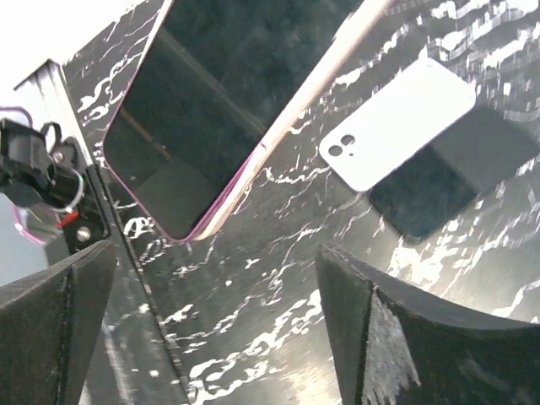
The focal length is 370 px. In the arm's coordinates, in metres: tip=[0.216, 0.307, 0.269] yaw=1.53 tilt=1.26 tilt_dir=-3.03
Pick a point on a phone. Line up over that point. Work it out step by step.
Phone: pixel (236, 67)
Spot straight below the gripper: (327, 302)
Offset right in the picture ≈ 0.022 m (measured parallel to the ground, though from here the point appears left of the landing spot)
Offset up in the picture ≈ 0.062 m
Picture right, in the arm's axes = (cos(yaw), sin(yaw)) = (cos(1.53), sin(1.53)) = (0.041, 0.999)
Picture up, in the arm's axes = (-sin(yaw), cos(yaw)) = (-0.999, 0.041)
Move = offset right × picture right + offset up × picture up = 0.022 × (0.041, 0.999) + 0.062 × (-0.999, 0.041) = (-0.061, 0.025) m
Target = tip + move = (0.216, 0.307) + (-0.061, 0.025) = (0.155, 0.332) m
Distance to move = √((-0.061)² + 0.025²) = 0.066 m
Lined up before moving (within 0.02 m)? 0.066 ≥ 0.02, so no
